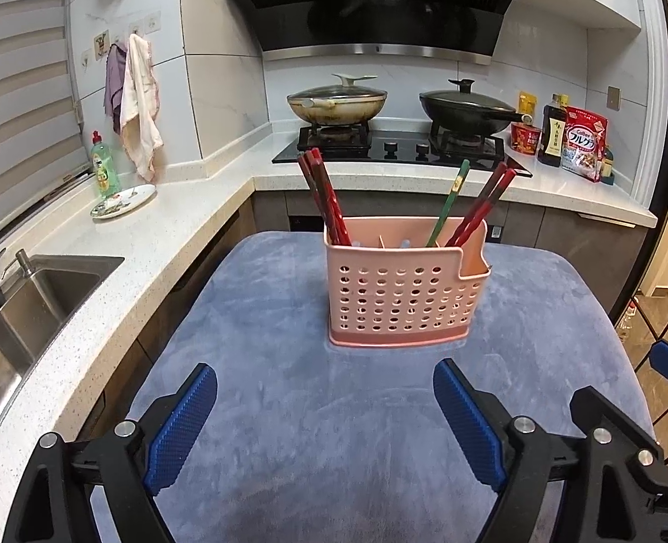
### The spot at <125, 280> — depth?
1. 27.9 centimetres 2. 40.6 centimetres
2.

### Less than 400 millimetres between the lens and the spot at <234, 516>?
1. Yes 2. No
1.

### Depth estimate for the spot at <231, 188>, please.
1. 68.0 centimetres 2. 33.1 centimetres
1.

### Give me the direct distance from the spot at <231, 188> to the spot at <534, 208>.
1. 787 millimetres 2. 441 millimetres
1.

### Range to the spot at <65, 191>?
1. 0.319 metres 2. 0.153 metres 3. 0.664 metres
3.

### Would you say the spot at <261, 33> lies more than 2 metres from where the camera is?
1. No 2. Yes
1.

